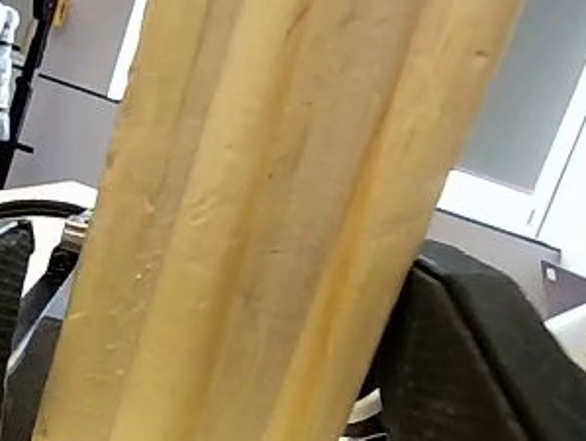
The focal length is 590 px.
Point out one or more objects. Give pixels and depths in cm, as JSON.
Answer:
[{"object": "leg", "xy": [343, 126], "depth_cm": 7.3}]

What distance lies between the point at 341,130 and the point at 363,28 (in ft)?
0.040

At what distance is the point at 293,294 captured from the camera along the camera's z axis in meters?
0.078

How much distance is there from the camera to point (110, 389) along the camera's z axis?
0.276ft

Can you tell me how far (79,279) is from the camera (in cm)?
7.9

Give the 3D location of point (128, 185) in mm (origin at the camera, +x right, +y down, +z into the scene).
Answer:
(-21, -4, 74)

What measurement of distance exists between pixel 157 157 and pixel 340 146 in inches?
0.89

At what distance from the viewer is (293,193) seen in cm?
7.4

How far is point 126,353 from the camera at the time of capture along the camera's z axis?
8.1 cm

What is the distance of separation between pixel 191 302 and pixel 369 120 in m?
0.032

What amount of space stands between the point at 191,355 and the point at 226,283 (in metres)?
0.012

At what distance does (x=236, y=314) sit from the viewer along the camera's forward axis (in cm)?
7.8

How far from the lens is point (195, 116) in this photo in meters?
0.072

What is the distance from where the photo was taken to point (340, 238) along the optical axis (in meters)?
0.077

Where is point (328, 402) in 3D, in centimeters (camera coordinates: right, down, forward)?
(0.4, 2.5, 8.3)
